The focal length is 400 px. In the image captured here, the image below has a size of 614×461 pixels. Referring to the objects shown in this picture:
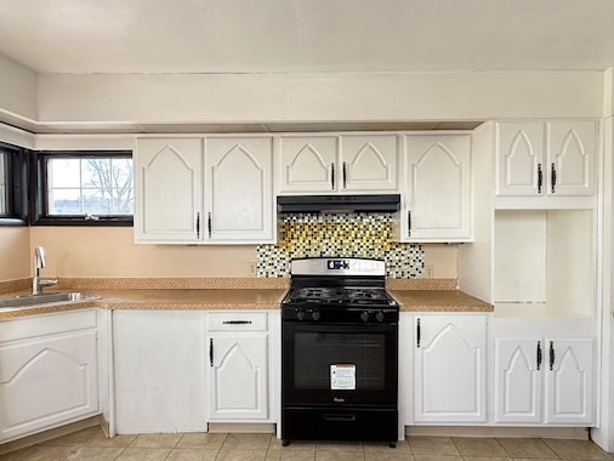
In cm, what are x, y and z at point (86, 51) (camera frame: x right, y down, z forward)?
(-124, -101, 231)

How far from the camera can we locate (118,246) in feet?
10.4

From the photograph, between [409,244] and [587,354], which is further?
[409,244]

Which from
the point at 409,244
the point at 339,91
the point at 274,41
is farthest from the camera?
the point at 409,244

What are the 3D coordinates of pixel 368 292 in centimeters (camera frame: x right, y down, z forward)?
(43, 44, 275)

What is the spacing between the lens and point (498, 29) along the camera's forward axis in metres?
1.98

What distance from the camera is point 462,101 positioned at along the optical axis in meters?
2.47

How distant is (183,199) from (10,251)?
1.38 metres

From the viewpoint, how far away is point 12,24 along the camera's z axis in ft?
6.70

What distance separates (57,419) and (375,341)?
2.01 meters

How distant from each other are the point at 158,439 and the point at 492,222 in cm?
252

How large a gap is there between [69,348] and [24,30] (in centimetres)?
180

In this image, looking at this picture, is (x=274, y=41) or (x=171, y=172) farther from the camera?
(x=171, y=172)

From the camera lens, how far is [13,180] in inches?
121

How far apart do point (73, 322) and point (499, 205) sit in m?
2.78

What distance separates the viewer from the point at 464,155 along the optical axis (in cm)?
270

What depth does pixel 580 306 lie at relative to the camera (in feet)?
8.16

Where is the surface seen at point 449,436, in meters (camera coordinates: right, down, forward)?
(0.93, 1.33, 2.50)

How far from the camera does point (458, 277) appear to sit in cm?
302

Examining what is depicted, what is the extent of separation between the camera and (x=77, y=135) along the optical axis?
120 inches

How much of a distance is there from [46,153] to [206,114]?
154 cm

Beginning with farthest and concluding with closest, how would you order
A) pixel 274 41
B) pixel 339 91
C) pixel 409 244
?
1. pixel 409 244
2. pixel 339 91
3. pixel 274 41

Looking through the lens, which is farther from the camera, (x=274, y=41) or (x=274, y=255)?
(x=274, y=255)
